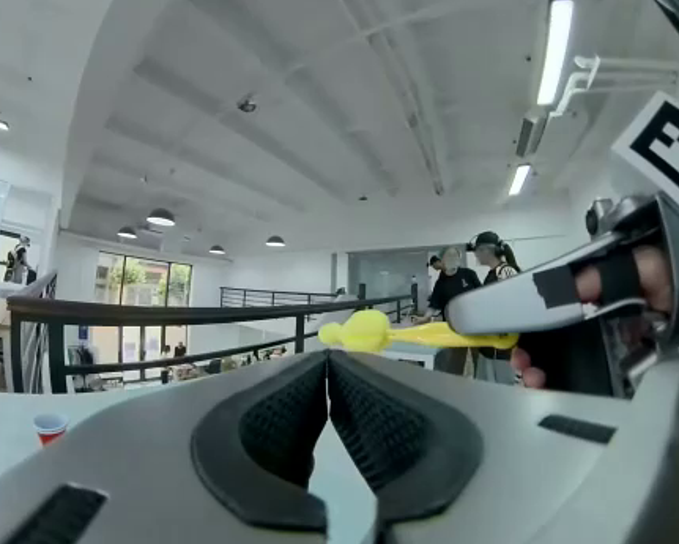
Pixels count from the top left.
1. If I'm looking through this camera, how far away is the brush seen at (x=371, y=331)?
17.5 cm
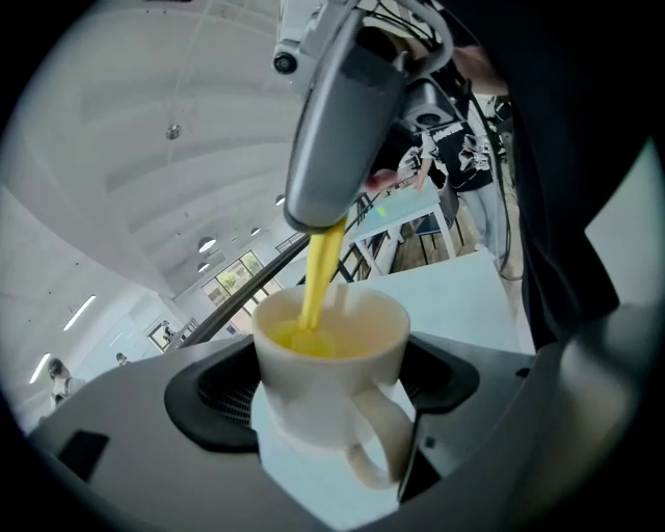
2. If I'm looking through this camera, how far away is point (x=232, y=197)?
472.5 cm
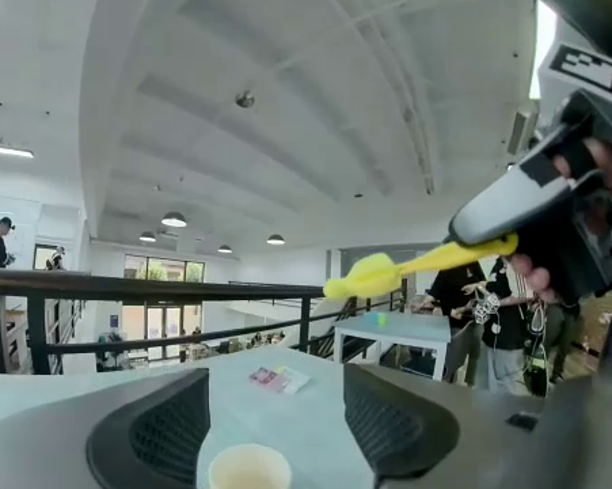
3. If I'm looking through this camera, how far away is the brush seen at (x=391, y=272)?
14.0 cm
